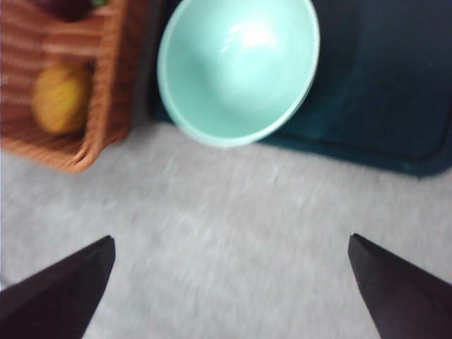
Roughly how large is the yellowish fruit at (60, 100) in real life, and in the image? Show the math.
True span ≈ 7.4 cm
Edge pixels: (55, 135), (66, 62)
Span in the image = √((66 − 55)² + (135 − 62)²) = 74 px
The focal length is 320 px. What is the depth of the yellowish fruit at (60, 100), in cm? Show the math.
Depth = focal length × true span / span in the image = 320 × 7.4 / 74 = 32.0 cm
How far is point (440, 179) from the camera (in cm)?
21.7
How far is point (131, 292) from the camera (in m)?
0.336
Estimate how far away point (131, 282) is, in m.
0.336
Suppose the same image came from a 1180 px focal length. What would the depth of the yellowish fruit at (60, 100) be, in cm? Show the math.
Depth = focal length × true span / span in the image = 1180 × 7.4 / 74 = 118.0 cm
